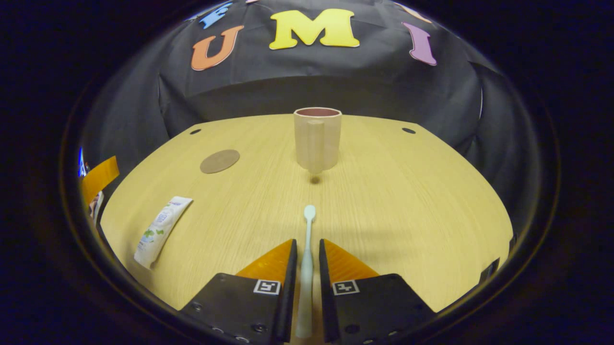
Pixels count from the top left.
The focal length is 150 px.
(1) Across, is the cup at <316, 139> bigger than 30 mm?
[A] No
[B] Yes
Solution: B
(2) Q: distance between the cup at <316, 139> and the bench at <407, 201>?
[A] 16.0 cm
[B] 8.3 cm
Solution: A
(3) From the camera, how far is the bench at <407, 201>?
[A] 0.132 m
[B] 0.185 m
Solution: B
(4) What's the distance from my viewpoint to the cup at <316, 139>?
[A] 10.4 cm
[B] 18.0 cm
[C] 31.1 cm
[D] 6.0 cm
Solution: B
